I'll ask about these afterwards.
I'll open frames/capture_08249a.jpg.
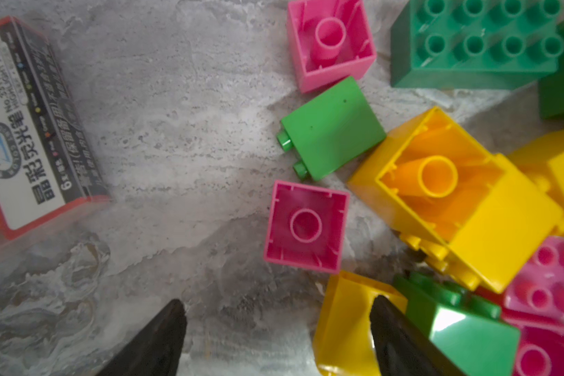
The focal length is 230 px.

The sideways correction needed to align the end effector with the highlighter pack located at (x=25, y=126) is 11.4 cm to the left.
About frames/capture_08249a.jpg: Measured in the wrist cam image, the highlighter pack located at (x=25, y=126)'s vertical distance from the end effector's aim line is 6.0 cm up.
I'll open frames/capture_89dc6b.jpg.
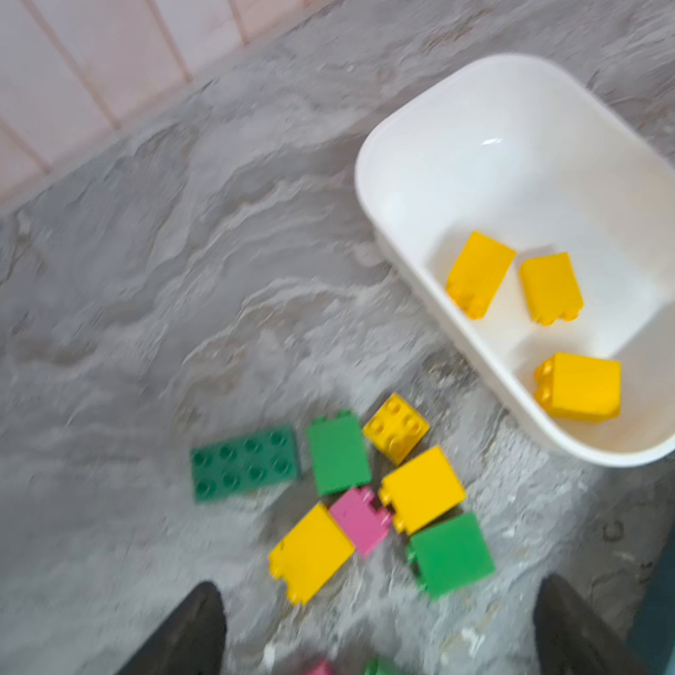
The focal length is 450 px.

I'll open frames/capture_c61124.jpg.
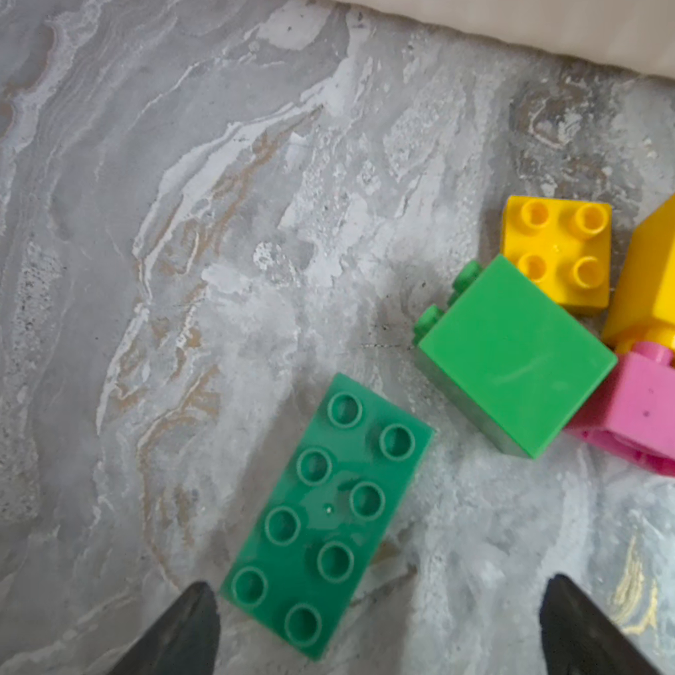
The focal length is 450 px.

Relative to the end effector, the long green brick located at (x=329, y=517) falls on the left.
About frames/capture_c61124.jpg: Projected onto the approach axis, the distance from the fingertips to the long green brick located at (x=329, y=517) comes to 2.6 cm.
